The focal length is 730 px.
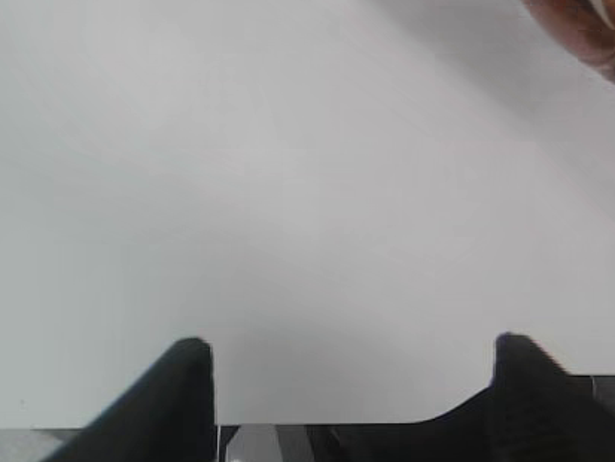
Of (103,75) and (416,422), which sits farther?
(416,422)

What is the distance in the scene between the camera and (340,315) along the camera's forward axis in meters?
0.35

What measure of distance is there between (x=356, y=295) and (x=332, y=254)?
0.078 feet

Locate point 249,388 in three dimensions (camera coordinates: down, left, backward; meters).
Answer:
(0.074, 0.027, -0.353)

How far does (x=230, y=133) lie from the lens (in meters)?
0.34

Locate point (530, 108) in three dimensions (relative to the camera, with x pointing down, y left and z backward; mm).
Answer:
(-60, -110, -354)

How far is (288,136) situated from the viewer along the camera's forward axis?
341 mm

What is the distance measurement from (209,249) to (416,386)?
0.401 feet

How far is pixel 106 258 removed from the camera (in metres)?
0.34

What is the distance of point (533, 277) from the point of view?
0.36 m

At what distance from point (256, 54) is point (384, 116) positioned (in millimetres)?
67

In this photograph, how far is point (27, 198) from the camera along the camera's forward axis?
0.33 meters

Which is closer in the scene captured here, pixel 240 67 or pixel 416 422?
pixel 240 67

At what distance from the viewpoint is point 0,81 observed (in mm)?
323

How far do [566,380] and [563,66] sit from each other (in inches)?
11.28

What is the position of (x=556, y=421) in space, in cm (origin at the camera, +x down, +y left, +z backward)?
(2.3, -3.1, -9.1)

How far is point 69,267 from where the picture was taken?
0.34 m

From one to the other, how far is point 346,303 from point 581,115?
0.491 feet

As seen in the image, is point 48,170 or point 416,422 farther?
point 416,422

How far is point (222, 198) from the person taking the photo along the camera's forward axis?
0.34 metres

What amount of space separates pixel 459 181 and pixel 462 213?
0.02m
